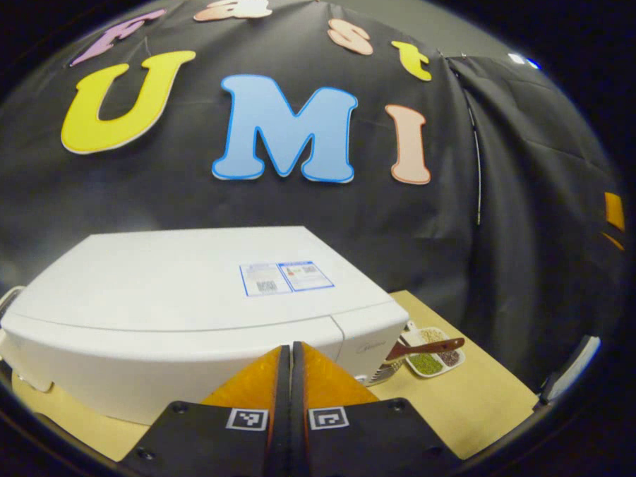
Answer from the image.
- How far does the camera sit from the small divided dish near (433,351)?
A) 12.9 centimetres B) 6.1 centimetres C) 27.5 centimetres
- C) 27.5 centimetres
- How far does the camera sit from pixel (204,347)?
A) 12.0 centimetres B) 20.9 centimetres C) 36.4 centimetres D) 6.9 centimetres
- A) 12.0 centimetres
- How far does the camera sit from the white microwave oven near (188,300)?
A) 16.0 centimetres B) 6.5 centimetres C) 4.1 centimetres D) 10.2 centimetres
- A) 16.0 centimetres
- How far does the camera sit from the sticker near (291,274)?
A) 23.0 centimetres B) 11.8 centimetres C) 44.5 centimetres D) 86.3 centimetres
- A) 23.0 centimetres
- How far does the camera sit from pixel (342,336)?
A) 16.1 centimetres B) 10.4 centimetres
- A) 16.1 centimetres
